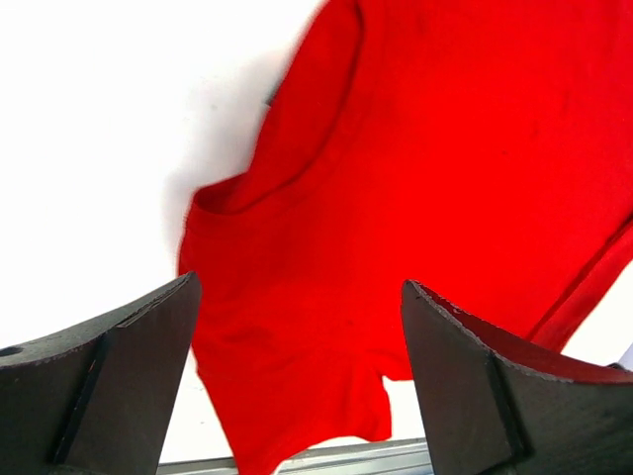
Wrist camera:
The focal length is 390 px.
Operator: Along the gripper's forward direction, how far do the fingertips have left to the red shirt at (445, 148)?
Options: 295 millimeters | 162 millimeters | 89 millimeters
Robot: 162 millimeters
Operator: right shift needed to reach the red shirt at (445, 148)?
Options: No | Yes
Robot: Yes
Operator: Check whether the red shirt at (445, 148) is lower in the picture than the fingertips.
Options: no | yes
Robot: no
